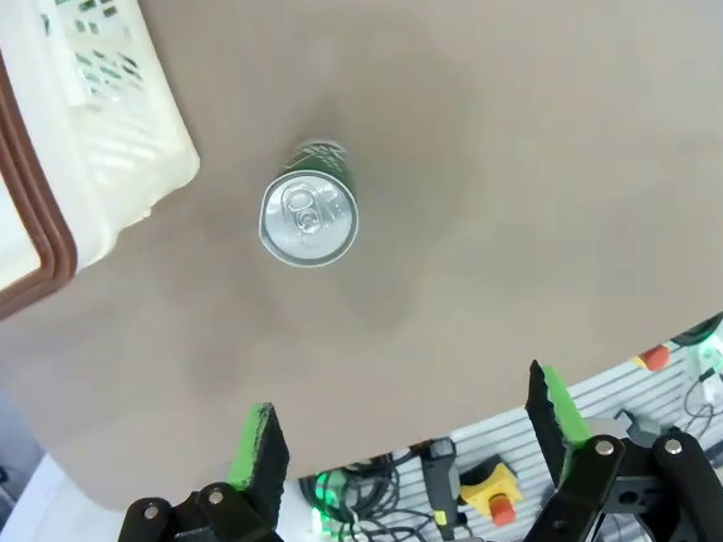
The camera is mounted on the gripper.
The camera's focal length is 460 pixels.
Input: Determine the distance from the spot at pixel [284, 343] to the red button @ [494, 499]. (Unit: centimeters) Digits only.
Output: 45.1
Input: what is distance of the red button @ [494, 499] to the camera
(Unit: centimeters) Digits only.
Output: 62.4
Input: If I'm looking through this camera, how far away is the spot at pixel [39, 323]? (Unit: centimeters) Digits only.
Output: 39.2
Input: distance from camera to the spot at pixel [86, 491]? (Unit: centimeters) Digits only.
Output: 49.6
